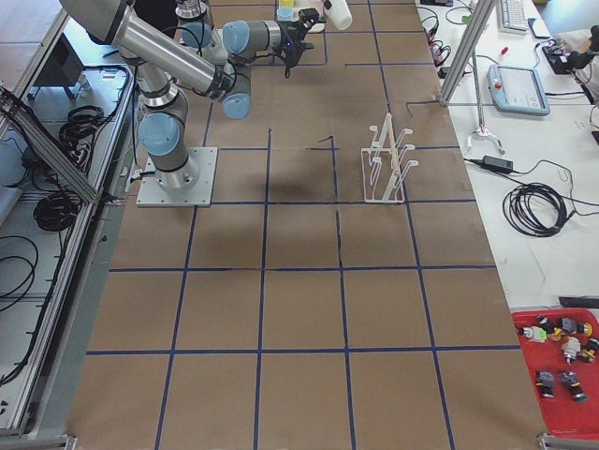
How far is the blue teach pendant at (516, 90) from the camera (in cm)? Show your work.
Edge pixels: (489, 90), (544, 90)
Physical size ≈ 22.7 cm
Apparent size = 544 − 489 = 55 px
Focal length ≈ 350 px
Depth = focal length × physical size ÷ apparent size = 350 × 22.7 ÷ 55 = 144.5 cm
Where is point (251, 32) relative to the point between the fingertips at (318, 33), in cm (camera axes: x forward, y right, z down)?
-17.8, -18.8, 9.4
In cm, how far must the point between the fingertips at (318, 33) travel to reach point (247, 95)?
36.0
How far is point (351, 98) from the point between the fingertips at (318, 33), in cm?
37.5
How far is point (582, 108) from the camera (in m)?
1.48
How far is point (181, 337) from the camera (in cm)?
96.3
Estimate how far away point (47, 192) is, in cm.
196.6
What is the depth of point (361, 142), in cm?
130.6
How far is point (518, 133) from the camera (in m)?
1.42
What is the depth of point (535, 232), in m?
1.19
